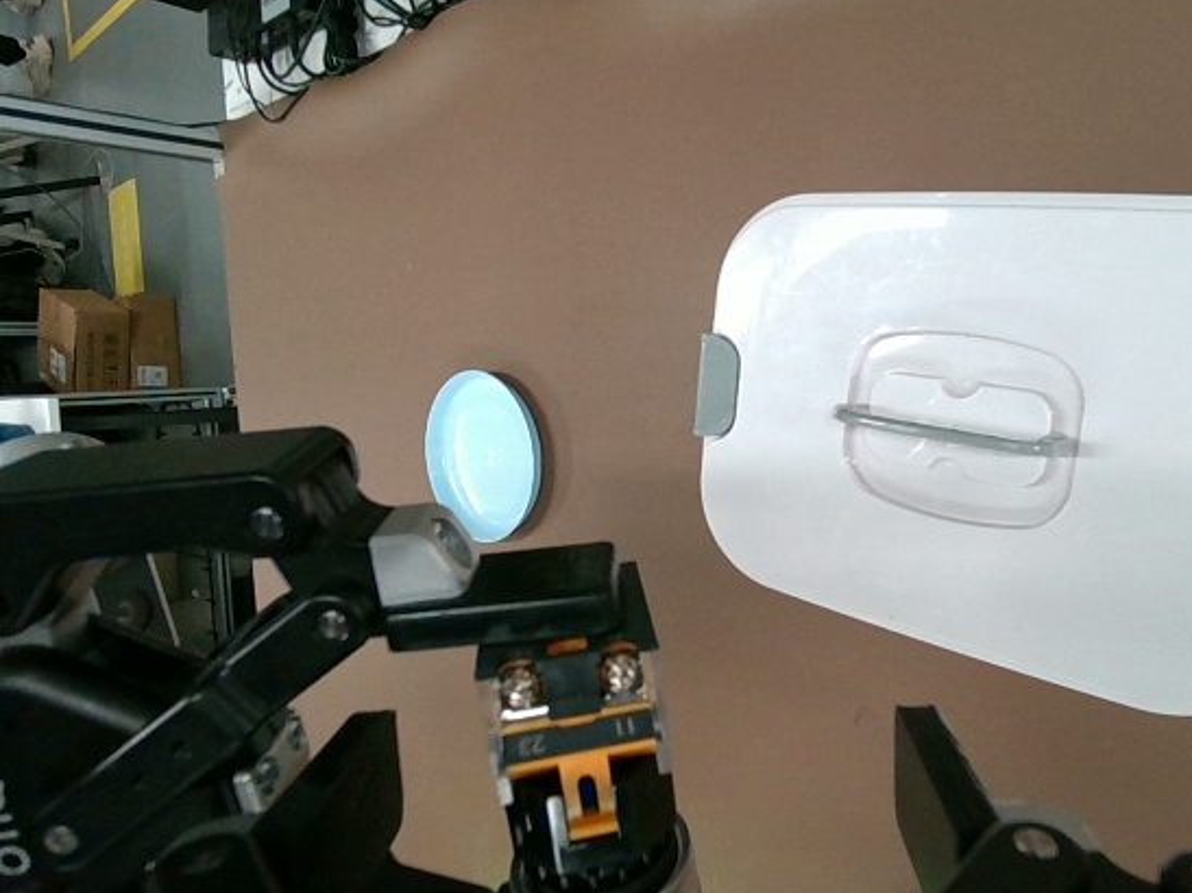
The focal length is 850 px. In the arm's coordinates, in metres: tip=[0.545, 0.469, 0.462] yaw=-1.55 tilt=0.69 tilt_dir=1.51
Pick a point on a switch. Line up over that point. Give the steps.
Switch: pixel (578, 728)
Spot straight below the gripper: (1077, 505)
Error right in the picture ≈ 0.017 m (as if seen from straight overhead; perspective puts the point's pixel left of the landing spot)
Error up in the picture ≈ 0.016 m (as if seen from straight overhead; perspective puts the point's pixel below the landing spot)
Picture right, in the arm's axes = (cos(yaw), sin(yaw)) = (cos(-1.55), sin(-1.55)) = (0.021, -1.000)
Picture up, in the arm's axes = (-sin(yaw), cos(yaw)) = (1.000, 0.021)
Move = error right × picture right + error up × picture up = 0.017 × (0.021, -1.000) + 0.016 × (1.000, 0.021) = (0.016, -0.017) m
Goal = tip + move = (0.545, 0.469) + (0.016, -0.017) = (0.561, 0.452) m
Distance to move = √(0.016² + (-0.017)²) = 0.023 m
Lined up to begin with (within 0.02 m)? 0.023 ≥ 0.02, so no
